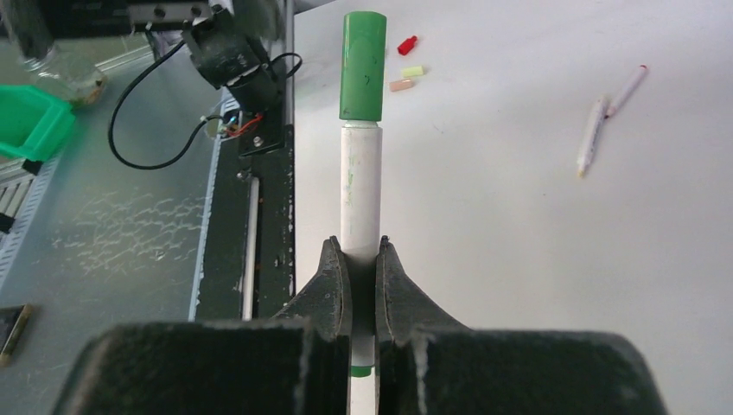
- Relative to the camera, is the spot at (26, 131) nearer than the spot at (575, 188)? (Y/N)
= N
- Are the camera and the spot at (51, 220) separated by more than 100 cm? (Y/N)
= N
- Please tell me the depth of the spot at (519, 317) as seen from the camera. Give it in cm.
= 32.9
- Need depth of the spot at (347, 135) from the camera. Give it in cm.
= 11.1
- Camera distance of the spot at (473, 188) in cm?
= 40.8
